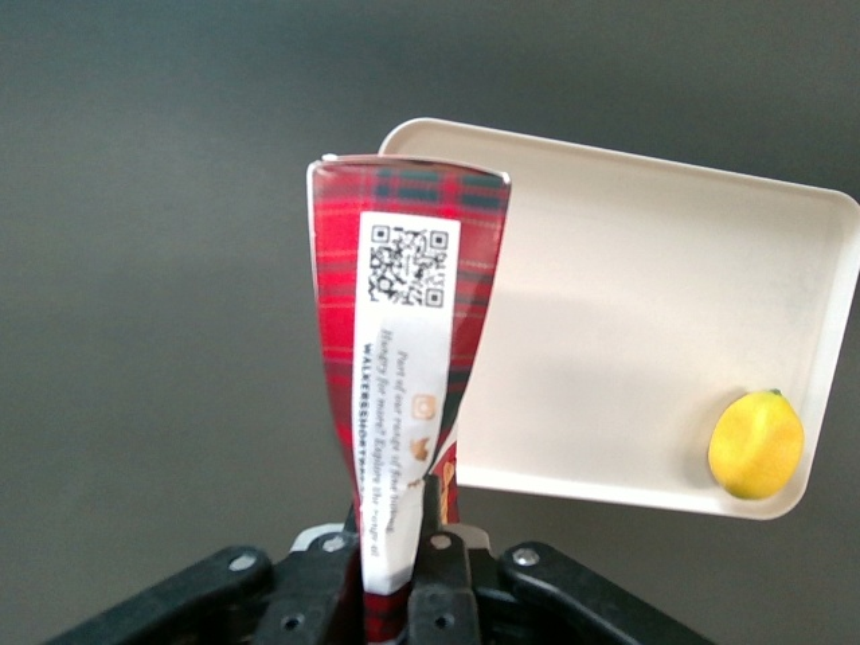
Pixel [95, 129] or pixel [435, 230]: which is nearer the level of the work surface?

pixel [95, 129]

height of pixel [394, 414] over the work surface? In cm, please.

about 29.7 centimetres

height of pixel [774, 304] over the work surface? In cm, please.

about 0.0 centimetres

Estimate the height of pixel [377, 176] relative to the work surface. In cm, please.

about 29.5 centimetres

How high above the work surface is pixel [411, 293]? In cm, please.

about 29.6 centimetres

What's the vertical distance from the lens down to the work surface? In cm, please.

about 39.5 centimetres

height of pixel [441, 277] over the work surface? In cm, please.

about 29.5 centimetres

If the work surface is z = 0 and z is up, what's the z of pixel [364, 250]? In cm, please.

about 29.5 centimetres

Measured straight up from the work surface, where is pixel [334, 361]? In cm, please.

about 29.3 centimetres

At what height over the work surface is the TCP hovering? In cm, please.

about 23.7 centimetres

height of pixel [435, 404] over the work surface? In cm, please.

about 29.6 centimetres

